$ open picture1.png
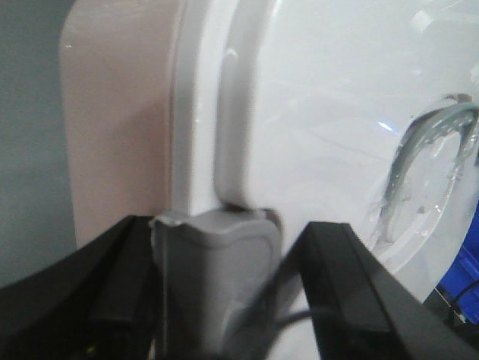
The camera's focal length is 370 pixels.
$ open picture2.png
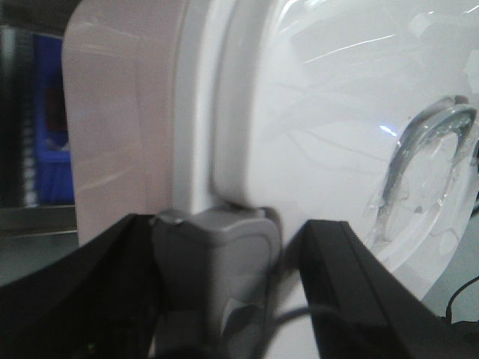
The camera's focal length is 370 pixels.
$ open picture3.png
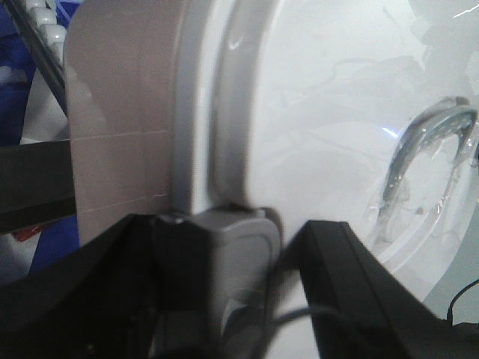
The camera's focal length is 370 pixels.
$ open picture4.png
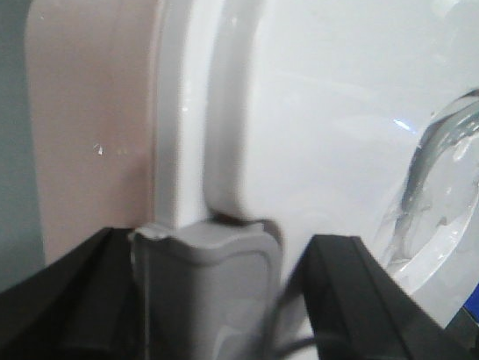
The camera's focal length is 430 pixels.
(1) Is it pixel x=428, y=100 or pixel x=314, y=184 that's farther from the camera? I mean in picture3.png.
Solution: Pixel x=428, y=100
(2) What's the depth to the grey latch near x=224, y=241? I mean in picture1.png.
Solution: ~8.8 centimetres
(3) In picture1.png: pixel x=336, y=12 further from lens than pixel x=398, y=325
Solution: Yes
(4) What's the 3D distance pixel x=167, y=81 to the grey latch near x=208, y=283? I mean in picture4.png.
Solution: ~4.2 centimetres
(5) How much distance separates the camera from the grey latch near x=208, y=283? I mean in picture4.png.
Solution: ~8.9 centimetres
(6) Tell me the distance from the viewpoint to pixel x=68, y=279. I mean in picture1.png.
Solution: ~7.6 centimetres
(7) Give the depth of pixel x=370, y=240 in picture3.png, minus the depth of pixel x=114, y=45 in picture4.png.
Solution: 7.8 centimetres
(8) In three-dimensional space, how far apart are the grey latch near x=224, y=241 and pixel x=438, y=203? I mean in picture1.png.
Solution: ~20.8 centimetres
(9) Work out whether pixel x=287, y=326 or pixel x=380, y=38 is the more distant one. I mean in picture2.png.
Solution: Pixel x=287, y=326
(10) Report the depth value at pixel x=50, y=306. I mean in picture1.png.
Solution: ~6.5 centimetres
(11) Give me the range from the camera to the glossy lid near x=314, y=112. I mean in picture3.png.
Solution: ~10.5 centimetres
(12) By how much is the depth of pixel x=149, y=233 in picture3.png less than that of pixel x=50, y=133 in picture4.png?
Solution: 2.2 centimetres
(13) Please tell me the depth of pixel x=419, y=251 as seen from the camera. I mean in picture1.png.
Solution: ~27.3 centimetres
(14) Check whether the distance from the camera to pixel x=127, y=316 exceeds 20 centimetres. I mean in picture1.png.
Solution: No
